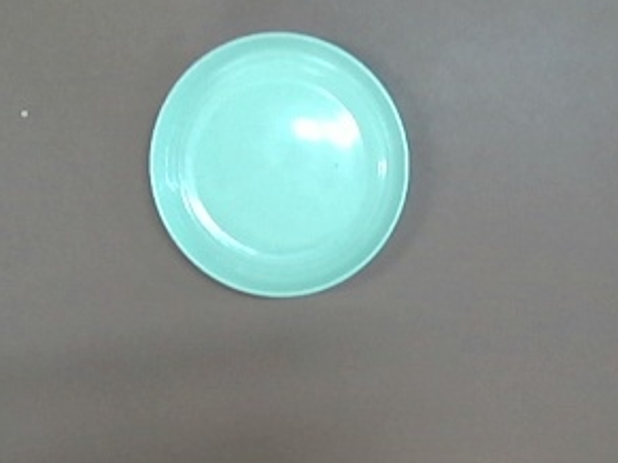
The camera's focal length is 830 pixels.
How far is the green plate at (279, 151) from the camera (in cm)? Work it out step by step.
Real size ≈ 19.9 cm
Edges: (278, 35), (278, 296)
Size in the image = 296 − 35 = 261 px
Depth = focal length × real size / size in the image = 830 × 19.9 / 261 = 63.3 cm
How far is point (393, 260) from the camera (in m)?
0.67
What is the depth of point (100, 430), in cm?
69.6
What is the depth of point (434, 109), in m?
0.64
